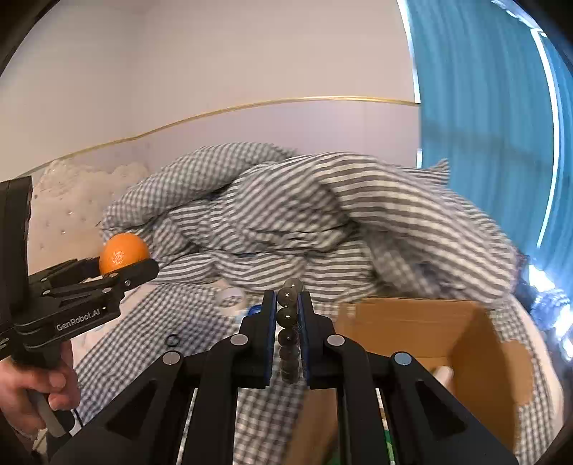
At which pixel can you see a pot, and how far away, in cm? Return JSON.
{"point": null, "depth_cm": null}
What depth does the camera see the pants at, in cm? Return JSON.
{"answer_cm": null}
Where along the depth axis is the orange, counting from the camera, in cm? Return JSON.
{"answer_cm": 15.0}
